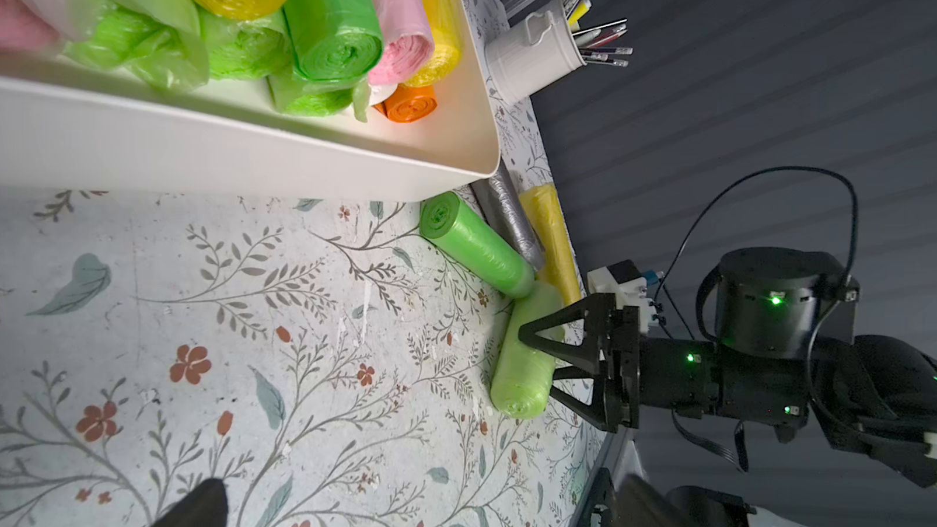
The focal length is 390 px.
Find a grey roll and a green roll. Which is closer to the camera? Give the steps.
Grey roll: pixel (494, 191), depth: about 41.0 cm
Green roll: pixel (451, 224), depth: about 31.3 cm
Depths: 31.3 < 41.0
Answer: green roll
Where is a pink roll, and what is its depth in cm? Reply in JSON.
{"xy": [401, 59], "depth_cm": 24.3}
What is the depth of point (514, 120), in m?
0.61
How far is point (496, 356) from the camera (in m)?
0.39
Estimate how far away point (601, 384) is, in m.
0.36
